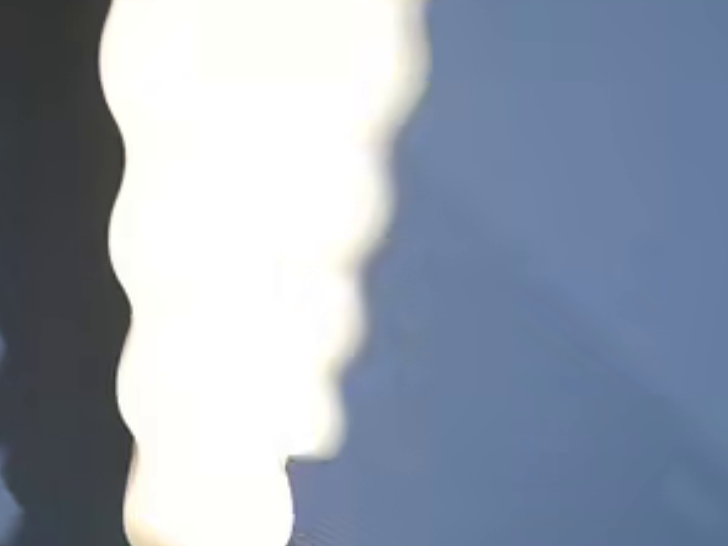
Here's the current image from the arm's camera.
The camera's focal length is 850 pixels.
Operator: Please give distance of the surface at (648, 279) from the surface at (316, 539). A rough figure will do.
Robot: 6 cm.
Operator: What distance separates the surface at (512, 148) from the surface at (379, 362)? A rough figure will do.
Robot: 3 cm.
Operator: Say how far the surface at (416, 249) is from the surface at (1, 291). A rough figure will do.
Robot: 6 cm.
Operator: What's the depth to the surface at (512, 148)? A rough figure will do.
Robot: 13 cm.
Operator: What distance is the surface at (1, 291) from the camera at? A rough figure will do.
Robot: 12 cm.
